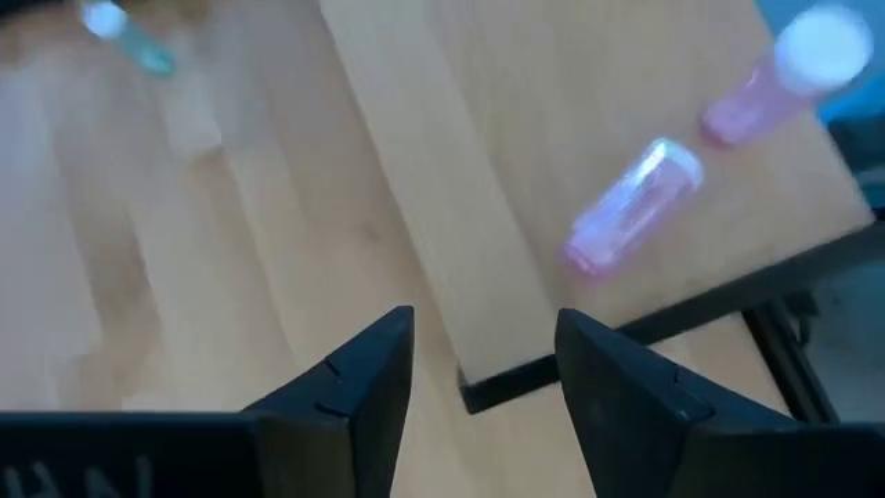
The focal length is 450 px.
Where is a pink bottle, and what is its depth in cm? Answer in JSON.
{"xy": [661, 180], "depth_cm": 19.7}
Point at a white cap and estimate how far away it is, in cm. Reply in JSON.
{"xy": [115, 20], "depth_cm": 33.3}
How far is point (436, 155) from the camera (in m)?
0.21
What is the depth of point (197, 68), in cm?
39.0
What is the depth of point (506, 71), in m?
0.22
